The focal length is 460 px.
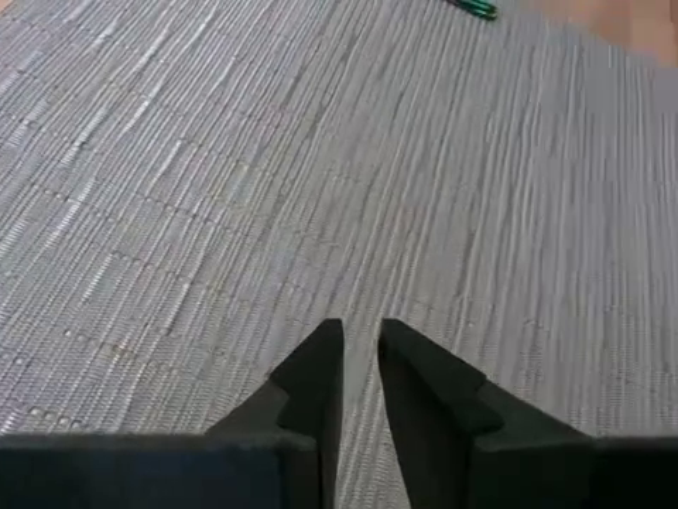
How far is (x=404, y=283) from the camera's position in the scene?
0.192 m

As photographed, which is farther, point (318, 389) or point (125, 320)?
point (125, 320)

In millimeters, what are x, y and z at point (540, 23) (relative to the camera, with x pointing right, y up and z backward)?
(132, 152, -306)

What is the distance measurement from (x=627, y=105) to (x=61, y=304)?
0.327 metres

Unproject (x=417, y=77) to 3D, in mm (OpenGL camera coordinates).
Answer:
(42, 96, -249)

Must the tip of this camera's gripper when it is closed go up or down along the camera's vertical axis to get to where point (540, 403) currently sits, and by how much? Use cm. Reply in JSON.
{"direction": "down", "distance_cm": 4.0}

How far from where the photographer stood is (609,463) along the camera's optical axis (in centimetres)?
3.6

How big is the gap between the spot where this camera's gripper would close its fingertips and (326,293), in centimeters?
7.2

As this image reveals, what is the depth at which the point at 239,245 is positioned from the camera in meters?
0.179

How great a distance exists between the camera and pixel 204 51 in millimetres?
218

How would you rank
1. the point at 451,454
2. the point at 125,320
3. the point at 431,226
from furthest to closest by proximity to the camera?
1. the point at 431,226
2. the point at 125,320
3. the point at 451,454

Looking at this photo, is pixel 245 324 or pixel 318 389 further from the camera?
pixel 245 324

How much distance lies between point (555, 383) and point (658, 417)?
51mm

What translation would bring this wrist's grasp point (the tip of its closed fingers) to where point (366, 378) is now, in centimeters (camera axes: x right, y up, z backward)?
(0.5, -2.6, -6.2)

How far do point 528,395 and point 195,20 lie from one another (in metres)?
0.232

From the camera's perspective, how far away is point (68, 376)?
0.143 m

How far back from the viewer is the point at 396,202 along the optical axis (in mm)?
209

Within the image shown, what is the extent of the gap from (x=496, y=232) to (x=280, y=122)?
0.372ft

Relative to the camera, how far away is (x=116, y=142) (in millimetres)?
184

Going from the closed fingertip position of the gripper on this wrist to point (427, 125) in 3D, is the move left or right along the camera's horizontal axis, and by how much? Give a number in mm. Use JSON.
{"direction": "right", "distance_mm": 39}

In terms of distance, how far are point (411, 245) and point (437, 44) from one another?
0.136 metres

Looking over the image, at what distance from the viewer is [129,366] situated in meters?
0.149

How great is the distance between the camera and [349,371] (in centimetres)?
17.0

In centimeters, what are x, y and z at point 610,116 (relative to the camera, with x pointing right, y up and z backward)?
(16.4, 8.3, -28.1)

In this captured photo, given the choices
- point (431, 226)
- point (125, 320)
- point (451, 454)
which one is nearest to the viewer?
point (451, 454)
